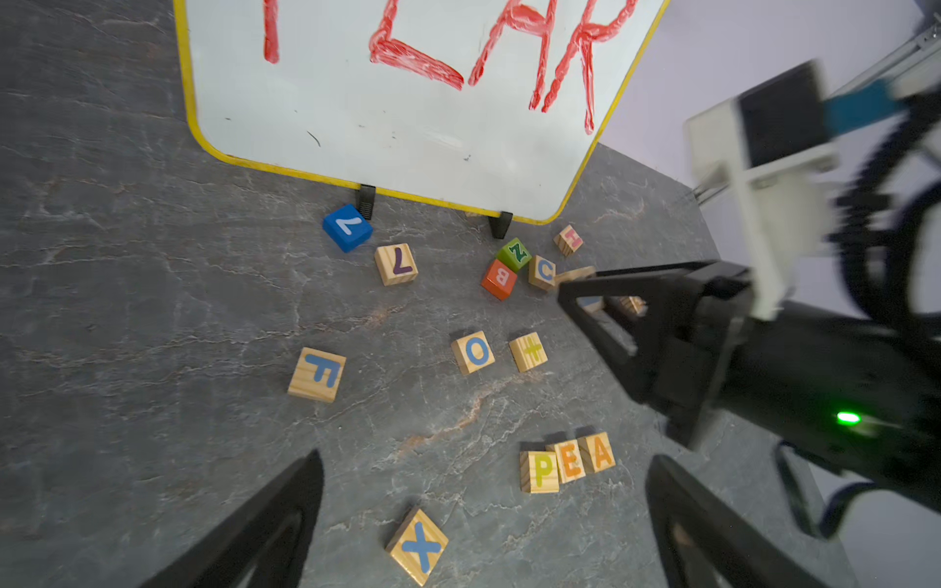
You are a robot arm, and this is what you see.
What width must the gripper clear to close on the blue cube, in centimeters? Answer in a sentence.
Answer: The width of the blue cube is 3.1 centimetres.
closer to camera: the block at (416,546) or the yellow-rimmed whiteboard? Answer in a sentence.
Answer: The block at (416,546) and the yellow-rimmed whiteboard differ in depth, and the closer of them is the block.
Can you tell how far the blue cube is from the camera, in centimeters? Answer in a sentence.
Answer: The blue cube appears at a camera distance of 29.0 centimetres.
